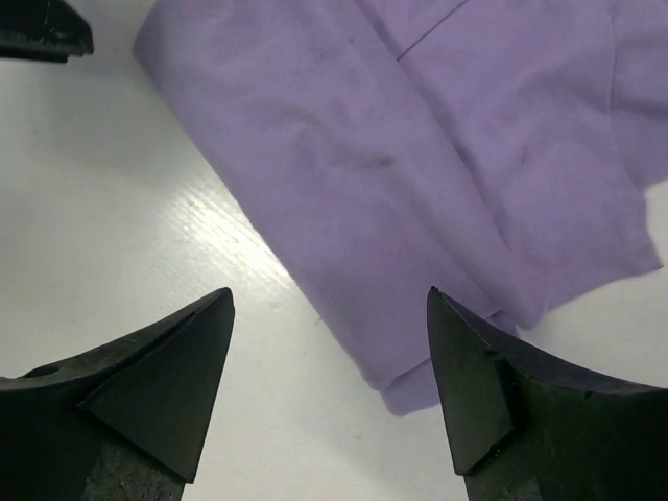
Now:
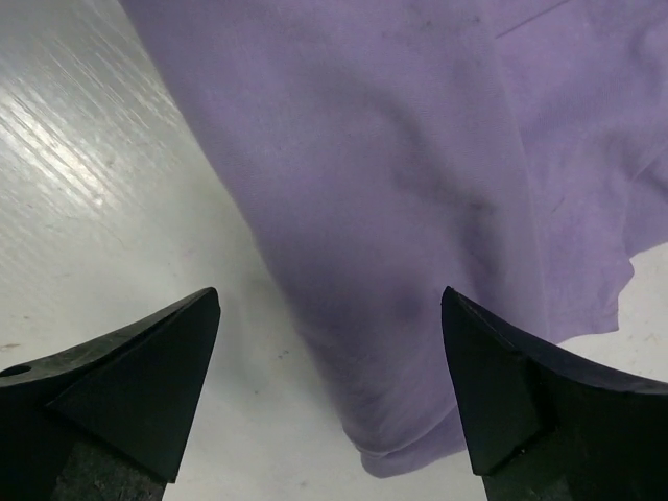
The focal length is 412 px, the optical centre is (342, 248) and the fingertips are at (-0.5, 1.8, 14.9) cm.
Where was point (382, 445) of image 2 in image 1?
[377, 373]
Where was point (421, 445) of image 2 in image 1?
[417, 378]
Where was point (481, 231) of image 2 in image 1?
[397, 180]
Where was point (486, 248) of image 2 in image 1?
[407, 193]
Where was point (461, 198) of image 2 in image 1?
[371, 160]
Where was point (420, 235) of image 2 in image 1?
[352, 195]
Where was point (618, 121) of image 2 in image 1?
[543, 64]
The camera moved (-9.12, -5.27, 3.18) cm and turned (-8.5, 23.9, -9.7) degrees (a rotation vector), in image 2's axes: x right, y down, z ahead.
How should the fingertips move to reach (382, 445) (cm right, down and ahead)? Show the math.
In image 1: (377, 373)
Lens distortion: small
Without the rotation = (377, 373) rotated by (8.5, -23.9, 9.7) degrees = (184, 303)
Disparity in x = 184 - 382 = -198 px
Pixels from centre = 184 - 342 = -158 px
Depth = (focal length * move right - pixels from centre * move ahead) / disparity = (412 * (-9.12) - (-158) * 3.18) / (-198) = (-3757.44 - (-502.44)) / (-198) = -3255 / (-198) = 16.4 cm
Right of the camera = (x - centre x) * depth / focal length = (382 - 342) * 16.4 / 412 = 1.6 cm
Down from the camera = (y - centre y) * depth / focal length = (445 - 248) * 16.4 / 412 = 7.8 cm
From the fingertips = (right, down, depth) - fingertips = (1.6, 7.8, 16.4) - (-0.5, 1.8, 14.9) = (2.1, 6.0, 1.5) cm
Is that point where the fingertips would close? no
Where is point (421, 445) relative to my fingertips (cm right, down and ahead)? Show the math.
In image 1: (417, 378)
Lens distortion: small
Without the rotation = (417, 378) rotated by (8.5, -23.9, 9.7) degrees = (226, 311)
Disparity in x = 226 - 421 = -195 px
Pixels from centre = 226 - 342 = -116 px
Depth = (focal length * move right - pixels from centre * move ahead) / disparity = (412 * (-9.12) - (-116) * 3.18) / (-195) = (-3757.44 - (-368.88)) / (-195) = -3388.56 / (-195) = 17.4 cm
Right of the camera = (x - centre x) * depth / focal length = (421 - 342) * 17.4 / 412 = 3.3 cm
Down from the camera = (y - centre y) * depth / focal length = (445 - 248) * 17.4 / 412 = 8.3 cm
From the fingertips = (right, down, depth) - fingertips = (3.3, 8.3, 17.4) - (-0.5, 1.8, 14.9) = (3.8, 6.5, 2.5) cm
Is that point where the fingertips would close? no
